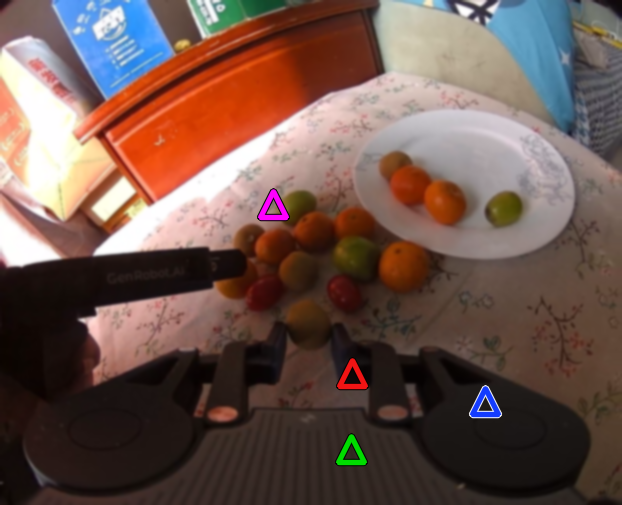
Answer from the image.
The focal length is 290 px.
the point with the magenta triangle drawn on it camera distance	283 millimeters.
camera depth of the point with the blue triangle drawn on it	54 millimeters.
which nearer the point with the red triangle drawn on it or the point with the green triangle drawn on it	The point with the green triangle drawn on it.
